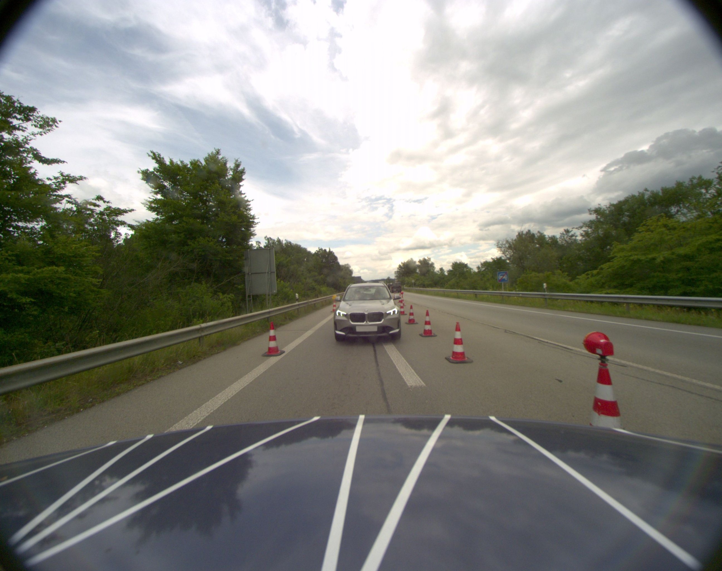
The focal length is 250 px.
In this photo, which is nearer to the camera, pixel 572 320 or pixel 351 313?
pixel 351 313

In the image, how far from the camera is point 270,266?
13.3m

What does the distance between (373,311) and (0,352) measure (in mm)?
6752

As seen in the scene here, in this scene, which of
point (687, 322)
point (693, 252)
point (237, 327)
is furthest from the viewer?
point (693, 252)

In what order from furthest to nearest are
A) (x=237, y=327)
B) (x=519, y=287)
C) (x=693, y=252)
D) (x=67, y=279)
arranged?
(x=519, y=287), (x=693, y=252), (x=237, y=327), (x=67, y=279)

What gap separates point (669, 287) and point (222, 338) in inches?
736

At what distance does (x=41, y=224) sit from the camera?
559 centimetres

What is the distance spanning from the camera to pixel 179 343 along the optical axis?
556cm

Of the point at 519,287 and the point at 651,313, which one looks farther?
the point at 519,287

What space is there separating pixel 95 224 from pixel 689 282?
2258 cm

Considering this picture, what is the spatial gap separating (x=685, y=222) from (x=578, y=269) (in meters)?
48.1

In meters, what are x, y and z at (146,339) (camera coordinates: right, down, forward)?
(-6.46, 1.54, 7.59)

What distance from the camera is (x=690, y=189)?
568 inches

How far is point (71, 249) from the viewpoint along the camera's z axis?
210 inches

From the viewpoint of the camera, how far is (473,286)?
30.7m

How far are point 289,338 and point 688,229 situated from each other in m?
21.0

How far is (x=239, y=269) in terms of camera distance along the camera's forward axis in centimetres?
1422

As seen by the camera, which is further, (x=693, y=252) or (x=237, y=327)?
(x=693, y=252)

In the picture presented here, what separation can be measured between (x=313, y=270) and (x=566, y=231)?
2373 inches

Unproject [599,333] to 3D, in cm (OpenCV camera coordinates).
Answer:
(702, 132, 749)

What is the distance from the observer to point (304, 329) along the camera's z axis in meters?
10.3

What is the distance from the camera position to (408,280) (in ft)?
259

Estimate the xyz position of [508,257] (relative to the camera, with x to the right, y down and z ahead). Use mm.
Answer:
(25947, -5484, 45112)
